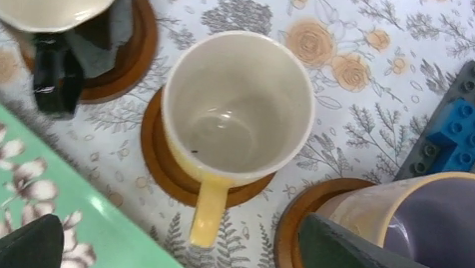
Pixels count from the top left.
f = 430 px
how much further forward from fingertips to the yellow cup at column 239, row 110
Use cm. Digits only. 16.0
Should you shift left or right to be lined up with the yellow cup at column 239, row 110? right
